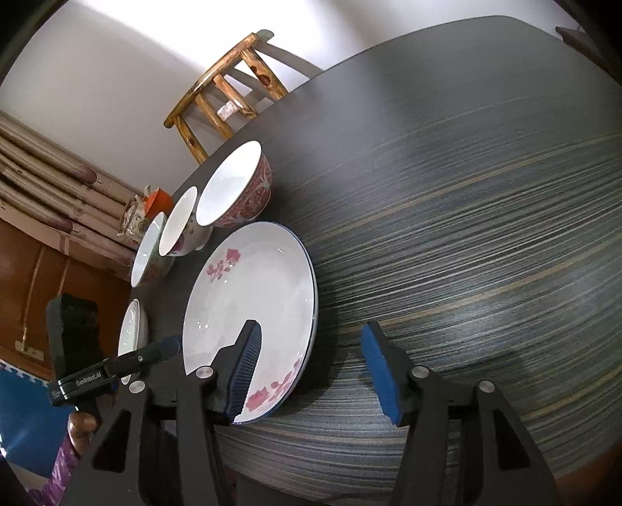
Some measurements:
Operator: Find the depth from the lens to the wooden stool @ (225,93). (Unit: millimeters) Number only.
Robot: 485
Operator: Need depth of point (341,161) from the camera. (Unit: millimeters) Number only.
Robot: 221
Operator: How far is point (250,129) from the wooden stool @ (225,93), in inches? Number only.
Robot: 8.3
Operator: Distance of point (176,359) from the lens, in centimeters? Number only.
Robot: 27.3
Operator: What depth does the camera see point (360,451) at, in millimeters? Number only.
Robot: 114
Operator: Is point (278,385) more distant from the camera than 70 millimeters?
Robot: Yes
